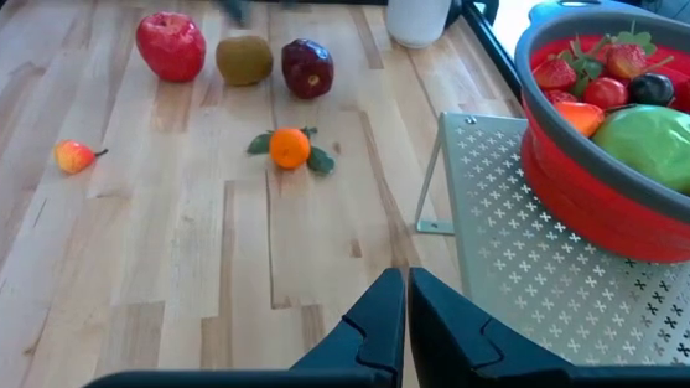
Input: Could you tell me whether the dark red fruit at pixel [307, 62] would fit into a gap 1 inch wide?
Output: No
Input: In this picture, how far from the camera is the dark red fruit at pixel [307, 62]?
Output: Approximately 19.1 inches
